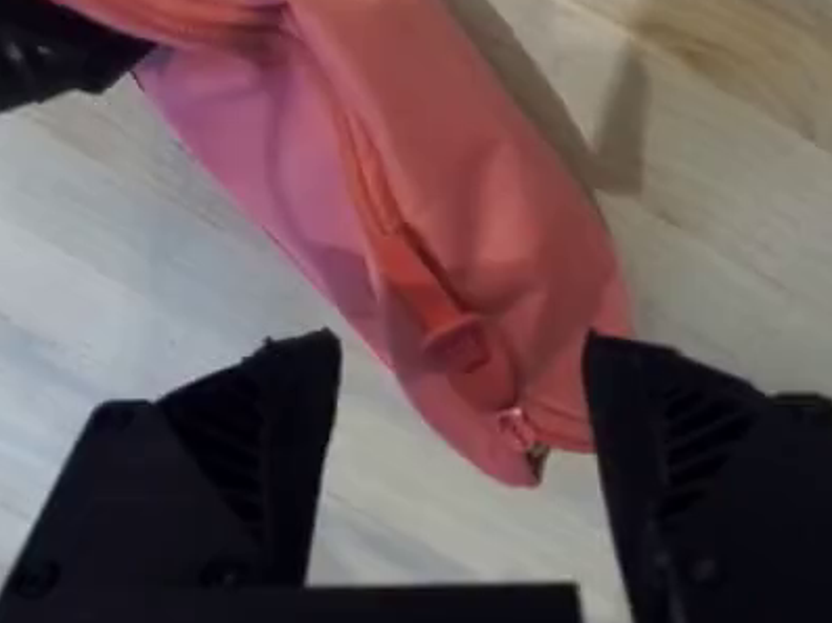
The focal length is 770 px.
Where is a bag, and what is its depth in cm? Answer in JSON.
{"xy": [323, 87], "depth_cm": 18.8}
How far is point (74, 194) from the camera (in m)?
0.30
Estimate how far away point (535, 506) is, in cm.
33.0
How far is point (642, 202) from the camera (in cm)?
26.5
